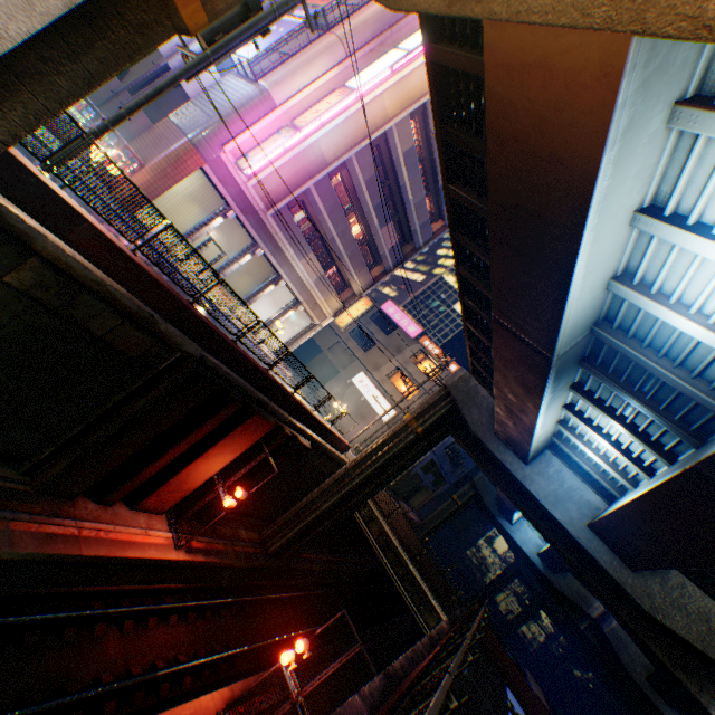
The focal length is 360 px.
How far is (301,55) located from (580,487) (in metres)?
24.9

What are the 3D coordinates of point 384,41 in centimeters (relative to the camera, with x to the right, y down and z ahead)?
(143, -1654, 1873)

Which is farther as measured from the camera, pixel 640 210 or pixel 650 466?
pixel 650 466

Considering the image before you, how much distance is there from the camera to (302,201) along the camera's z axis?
23.3 metres

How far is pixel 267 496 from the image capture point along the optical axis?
20.5 meters

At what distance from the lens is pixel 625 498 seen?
1174cm

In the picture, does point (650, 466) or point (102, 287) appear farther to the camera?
point (650, 466)

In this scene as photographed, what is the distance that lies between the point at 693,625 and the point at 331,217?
25780mm

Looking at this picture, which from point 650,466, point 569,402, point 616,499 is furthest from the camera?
point 616,499

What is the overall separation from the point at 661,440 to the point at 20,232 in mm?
16665

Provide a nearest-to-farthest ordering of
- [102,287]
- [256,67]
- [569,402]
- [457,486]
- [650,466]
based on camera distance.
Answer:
[102,287] → [650,466] → [569,402] → [256,67] → [457,486]

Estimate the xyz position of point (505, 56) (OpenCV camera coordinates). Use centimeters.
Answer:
(202, -411, 488)

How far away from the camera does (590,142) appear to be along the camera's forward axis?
4676 mm

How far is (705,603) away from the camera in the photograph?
524 inches

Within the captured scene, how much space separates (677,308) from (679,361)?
1.55 meters

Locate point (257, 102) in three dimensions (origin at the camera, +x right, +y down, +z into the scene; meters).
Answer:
(-4.92, -12.55, 17.58)

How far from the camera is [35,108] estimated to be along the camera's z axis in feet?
16.4

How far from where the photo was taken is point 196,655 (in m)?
13.3

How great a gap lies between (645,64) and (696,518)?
9.46 m

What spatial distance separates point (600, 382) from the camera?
34.9ft

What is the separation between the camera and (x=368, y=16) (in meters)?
18.0

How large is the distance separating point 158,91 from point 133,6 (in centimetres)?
345

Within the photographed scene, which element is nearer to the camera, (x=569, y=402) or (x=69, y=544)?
(x=69, y=544)
